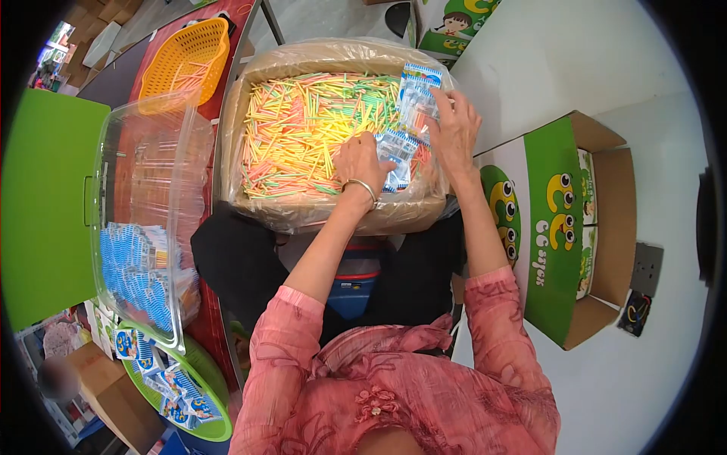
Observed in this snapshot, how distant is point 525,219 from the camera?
0.989 feet

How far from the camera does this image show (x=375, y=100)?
0.422m

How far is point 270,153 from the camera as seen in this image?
0.416m

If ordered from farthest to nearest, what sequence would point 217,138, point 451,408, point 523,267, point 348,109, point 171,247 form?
1. point 348,109
2. point 217,138
3. point 523,267
4. point 171,247
5. point 451,408

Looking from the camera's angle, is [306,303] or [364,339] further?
[364,339]

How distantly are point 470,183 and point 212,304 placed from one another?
54.0 centimetres

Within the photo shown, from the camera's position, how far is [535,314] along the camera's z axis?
0.261 metres

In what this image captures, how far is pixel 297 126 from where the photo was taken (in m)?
0.430

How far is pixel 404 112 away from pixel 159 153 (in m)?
0.542

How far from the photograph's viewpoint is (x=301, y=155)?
1.417 feet

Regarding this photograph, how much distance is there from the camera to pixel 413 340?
0.372 metres

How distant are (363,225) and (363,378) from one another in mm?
271

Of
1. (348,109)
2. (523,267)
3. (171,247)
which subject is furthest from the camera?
(348,109)

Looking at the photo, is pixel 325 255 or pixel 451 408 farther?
pixel 325 255

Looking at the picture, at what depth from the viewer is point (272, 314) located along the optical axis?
0.901 feet

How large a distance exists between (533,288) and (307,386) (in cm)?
35.8

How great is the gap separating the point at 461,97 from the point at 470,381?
0.412 meters

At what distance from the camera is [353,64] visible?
366mm

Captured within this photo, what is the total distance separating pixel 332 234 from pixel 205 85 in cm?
35.8

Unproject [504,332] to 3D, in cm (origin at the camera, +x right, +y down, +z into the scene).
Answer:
(19.1, 13.6, 23.8)

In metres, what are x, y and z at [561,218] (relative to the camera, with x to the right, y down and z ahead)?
(0.265, -0.013, 0.218)

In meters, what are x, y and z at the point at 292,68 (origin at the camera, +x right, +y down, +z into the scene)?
(-0.124, -0.303, 0.359)

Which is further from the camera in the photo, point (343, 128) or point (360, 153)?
point (343, 128)
